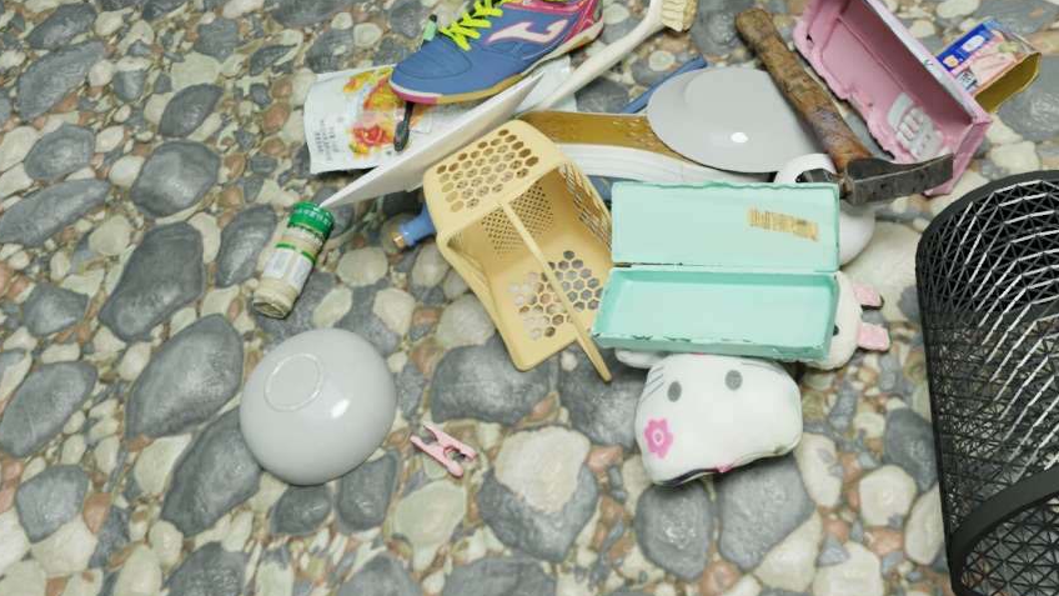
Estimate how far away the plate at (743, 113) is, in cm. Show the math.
Edge pixels: (647, 120), (800, 120)
True span across the line of sight ≈ 13.8 cm
Apparent span = 800 − 647 = 153 px
Focal length ≈ 1150 px
Depth = focal length × true span / apparent span = 1150 × 13.8 / 153 = 103.7 cm
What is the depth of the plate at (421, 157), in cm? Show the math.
Edge pixels: (323, 207), (542, 75)
True span across the line of sight ≈ 22.4 cm
Apparent span = √((542 − 323)² + (207 − 75)²) = 256 px
Depth = focal length × true span / apparent span = 1150 × 22.4 / 256 = 100.6 cm
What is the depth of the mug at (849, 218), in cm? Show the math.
Edge pixels: (796, 157), (867, 245)
True span across the line of sight ≈ 9.3 cm
Apparent span = √((867 − 796)² + (245 − 157)²) = 113 px
Depth = focal length × true span / apparent span = 1150 × 9.3 / 113 = 94.6 cm
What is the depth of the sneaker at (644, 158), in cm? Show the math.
Edge pixels: (520, 117), (768, 177)
True span across the line of sight ≈ 23.1 cm
Apparent span = √((768 − 520)² + (177 − 117)²) = 255 px
Depth = focal length × true span / apparent span = 1150 × 23.1 / 255 = 104.2 cm
